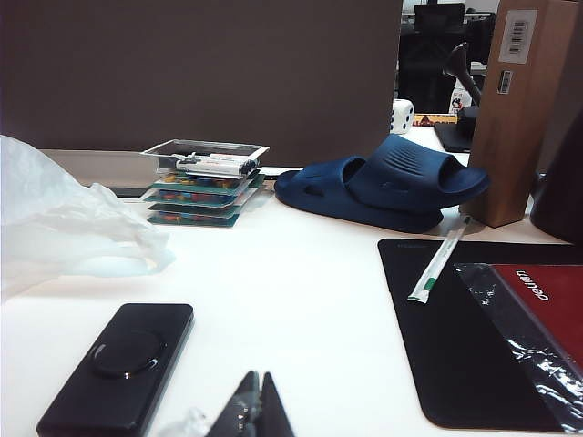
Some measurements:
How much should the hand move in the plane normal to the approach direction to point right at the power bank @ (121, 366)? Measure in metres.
0.127 metres to the left; 0.180 metres down

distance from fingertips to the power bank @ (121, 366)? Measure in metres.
0.264 metres

